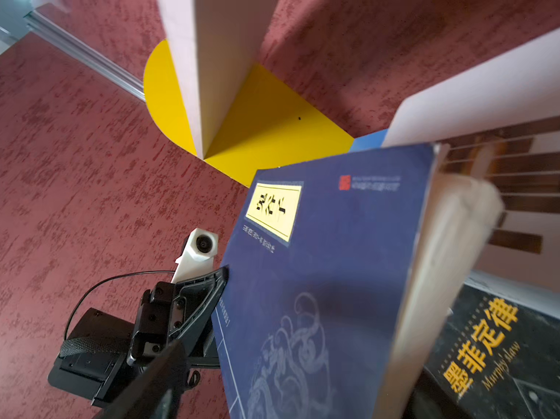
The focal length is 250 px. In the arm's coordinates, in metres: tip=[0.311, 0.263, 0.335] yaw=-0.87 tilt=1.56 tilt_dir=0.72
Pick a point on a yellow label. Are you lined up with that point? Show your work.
Yellow label: at (272, 210)
Going straight down, the gripper lands at: (295, 362)
Offset right in the picture ≈ 0.005 m, after correcting for the viewing angle (in raw pixels, the point is left of the landing spot)
Offset up in the picture ≈ 0.095 m
Picture right, in the arm's axes = (cos(yaw), sin(yaw)) = (cos(-0.87), sin(-0.87)) = (0.645, -0.764)
Picture up, in the arm's axes = (-sin(yaw), cos(yaw)) = (0.764, 0.645)
Move = offset right · picture right + offset up · picture up = 0.005 · (0.645, -0.764) + 0.095 · (0.764, 0.645) = (0.076, 0.057) m
Goal = tip + move = (0.311, 0.263) + (0.076, 0.057) = (0.387, 0.320) m
Length of the move = √(0.076² + 0.057²) = 0.095 m
Lined up (within 0.02 m)? 0.095 ≥ 0.02, so no
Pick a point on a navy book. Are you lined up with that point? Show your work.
Navy book: at (320, 247)
Going straight down, the gripper lands at: (295, 362)
Offset right in the picture ≈ 0.032 m
Offset up in the picture ≈ 0.030 m
Picture right, in the arm's axes = (cos(yaw), sin(yaw)) = (cos(-0.87), sin(-0.87)) = (0.645, -0.764)
Picture up, in the arm's axes = (-sin(yaw), cos(yaw)) = (0.764, 0.645)
Move = offset right · picture right + offset up · picture up = 0.032 · (0.645, -0.764) + 0.030 · (0.764, 0.645) = (0.044, -0.005) m
Goal = tip + move = (0.311, 0.263) + (0.044, -0.005) = (0.355, 0.258) m
Length of the move = √(0.044² + (-0.005)²) = 0.044 m
Lined up (within 0.02 m)? 0.044 ≥ 0.02, so no
